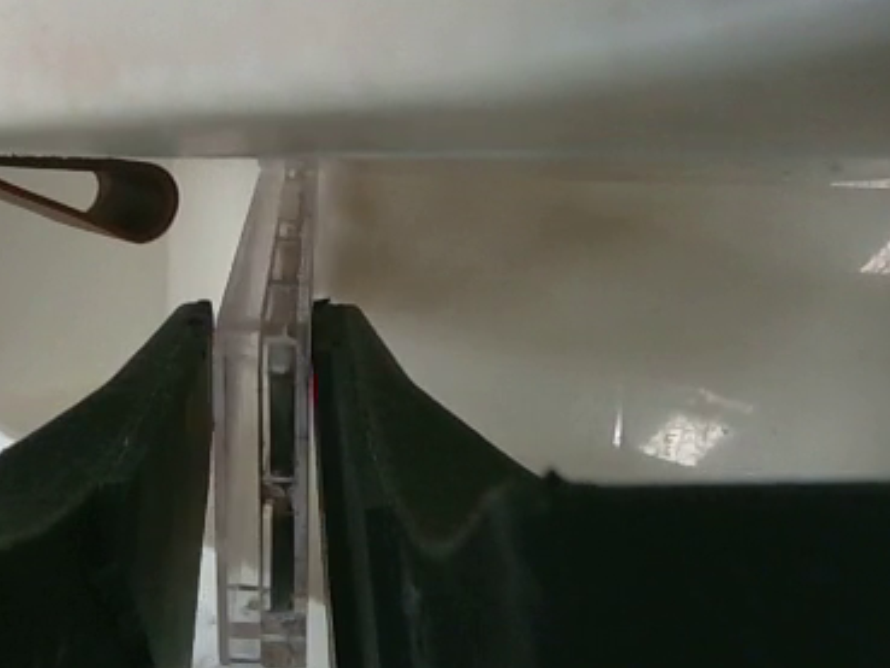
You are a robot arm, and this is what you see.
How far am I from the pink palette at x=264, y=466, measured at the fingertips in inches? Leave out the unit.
1.0

